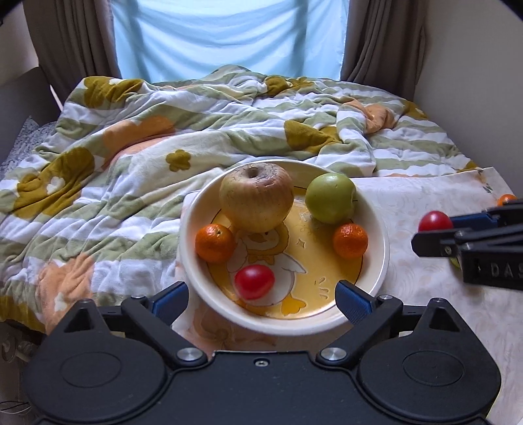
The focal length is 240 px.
- Right or left? Which way must the bowl at [381, 262] be moved for it to appear horizontally centred in the photo?
= left
- Is the small red fruit at [254, 282] thinner than 7.2 centimeters across?
= Yes.
- With respect to the small red fruit at [254, 282], is the bowl at [381, 262] on the right or the left as seen in the photo?
= right
